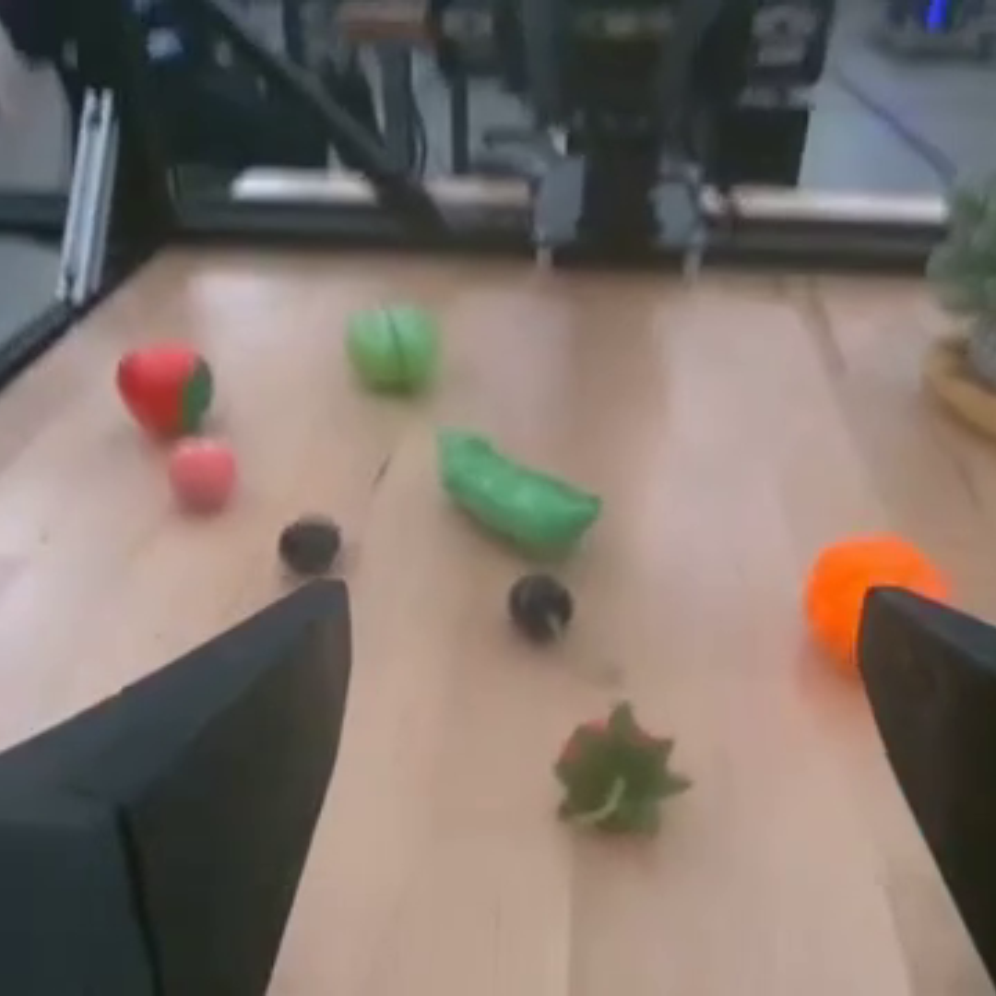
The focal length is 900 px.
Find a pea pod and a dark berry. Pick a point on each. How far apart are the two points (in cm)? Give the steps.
Pea pod: pixel (535, 510), depth ≈ 37.5 cm
Dark berry: pixel (540, 607), depth ≈ 33.9 cm
Gap in the image plane ≈ 3.6 cm
Depth gap = 37.5 - 33.9 = 3.6 cm
Total distance = sqrt(gap in the image plane^2 + depth gap^2) = sqrt(3.6^2 + 3.6^2) = 5.1 cm
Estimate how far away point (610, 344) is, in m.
0.562
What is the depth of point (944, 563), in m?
0.391
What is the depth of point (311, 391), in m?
0.507
